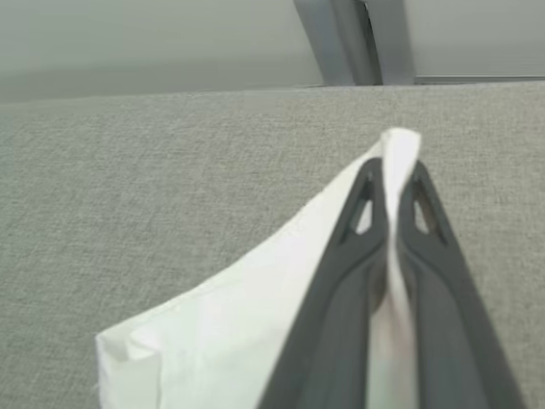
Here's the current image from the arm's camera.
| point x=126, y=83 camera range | 0.671 metres |
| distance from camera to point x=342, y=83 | 0.569 metres |
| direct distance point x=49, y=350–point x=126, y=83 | 0.519 metres |
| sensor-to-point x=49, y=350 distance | 0.211 metres |
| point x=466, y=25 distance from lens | 0.469 metres |
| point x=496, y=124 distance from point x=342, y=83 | 0.383 metres |
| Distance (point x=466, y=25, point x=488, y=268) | 0.397 metres |
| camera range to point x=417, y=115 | 0.221 metres |
